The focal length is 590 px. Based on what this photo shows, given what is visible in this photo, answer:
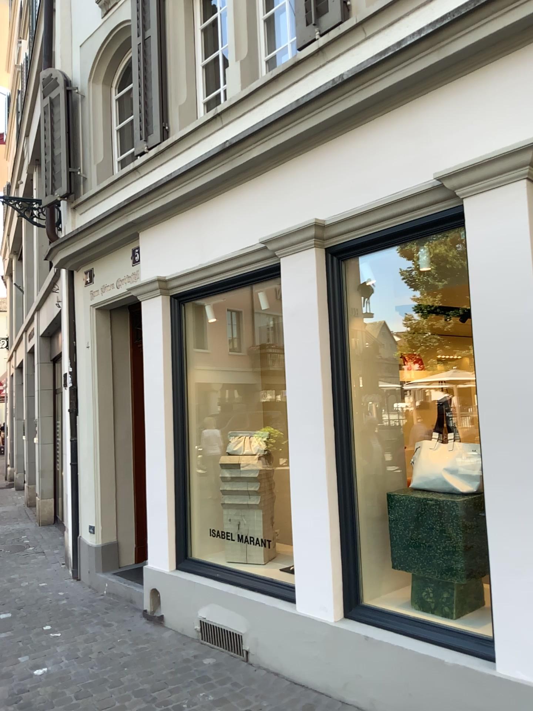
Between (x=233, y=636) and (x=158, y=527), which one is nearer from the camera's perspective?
(x=233, y=636)

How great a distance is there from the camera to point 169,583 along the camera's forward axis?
453cm

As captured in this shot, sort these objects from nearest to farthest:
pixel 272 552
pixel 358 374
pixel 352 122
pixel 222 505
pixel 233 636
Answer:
pixel 352 122
pixel 358 374
pixel 233 636
pixel 272 552
pixel 222 505

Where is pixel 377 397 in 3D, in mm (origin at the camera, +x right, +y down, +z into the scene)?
(685, 272, 3682)

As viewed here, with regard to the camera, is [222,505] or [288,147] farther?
[222,505]

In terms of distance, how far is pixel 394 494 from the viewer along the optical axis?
3541 mm

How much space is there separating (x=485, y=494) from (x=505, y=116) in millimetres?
1728

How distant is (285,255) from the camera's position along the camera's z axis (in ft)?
12.3

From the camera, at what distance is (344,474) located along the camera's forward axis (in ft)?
11.6

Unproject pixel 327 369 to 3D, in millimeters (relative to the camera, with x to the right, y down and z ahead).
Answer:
(359, 95, 3535)

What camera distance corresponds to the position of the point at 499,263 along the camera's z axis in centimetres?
268

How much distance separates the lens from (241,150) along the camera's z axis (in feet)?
12.5

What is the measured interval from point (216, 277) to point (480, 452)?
2.26 meters

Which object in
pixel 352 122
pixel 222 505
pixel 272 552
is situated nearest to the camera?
pixel 352 122

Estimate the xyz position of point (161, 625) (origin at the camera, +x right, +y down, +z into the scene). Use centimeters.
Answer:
(-82, 210, 457)

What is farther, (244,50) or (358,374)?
(244,50)

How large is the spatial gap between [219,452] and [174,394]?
1.96ft

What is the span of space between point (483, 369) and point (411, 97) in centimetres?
146

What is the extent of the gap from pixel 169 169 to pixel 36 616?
3.74 m

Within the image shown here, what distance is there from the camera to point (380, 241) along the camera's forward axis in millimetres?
3338

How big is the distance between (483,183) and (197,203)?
2334mm

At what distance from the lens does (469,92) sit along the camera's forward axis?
9.28ft

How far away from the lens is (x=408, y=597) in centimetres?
339
